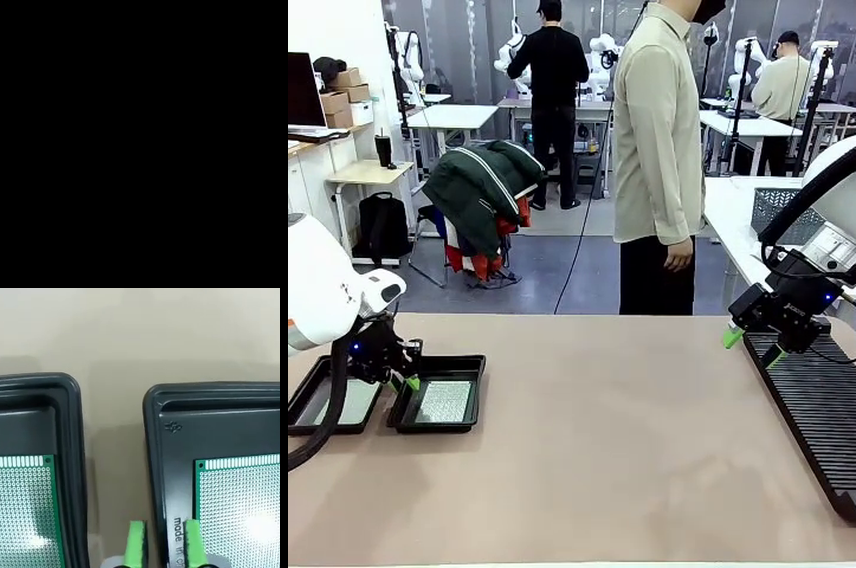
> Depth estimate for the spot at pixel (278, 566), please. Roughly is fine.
Depth: 0.18 m.
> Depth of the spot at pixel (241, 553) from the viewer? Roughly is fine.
Around 0.17 m.
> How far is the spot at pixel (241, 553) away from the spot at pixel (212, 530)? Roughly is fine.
They're about 0.03 m apart.
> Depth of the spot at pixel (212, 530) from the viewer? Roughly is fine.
About 0.17 m from the camera.
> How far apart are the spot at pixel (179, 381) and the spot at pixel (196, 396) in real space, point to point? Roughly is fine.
Best guess: 0.04 m.
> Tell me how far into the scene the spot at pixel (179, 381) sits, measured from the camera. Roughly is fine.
The camera is 0.18 m from the spot at pixel (179, 381).
